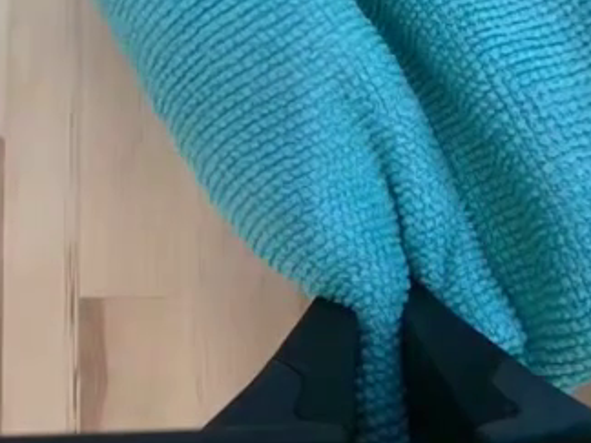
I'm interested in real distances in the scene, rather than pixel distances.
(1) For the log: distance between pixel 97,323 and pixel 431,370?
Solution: 88 mm
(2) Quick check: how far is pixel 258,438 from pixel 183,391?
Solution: 88 mm
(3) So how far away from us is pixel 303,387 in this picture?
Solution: 68 mm
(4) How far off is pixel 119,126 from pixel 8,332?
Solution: 67 mm
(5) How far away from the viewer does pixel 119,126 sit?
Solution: 130 mm
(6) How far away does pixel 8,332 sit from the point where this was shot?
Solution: 156 mm
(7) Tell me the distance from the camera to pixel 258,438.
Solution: 36 mm
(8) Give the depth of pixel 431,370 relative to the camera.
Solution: 72 mm
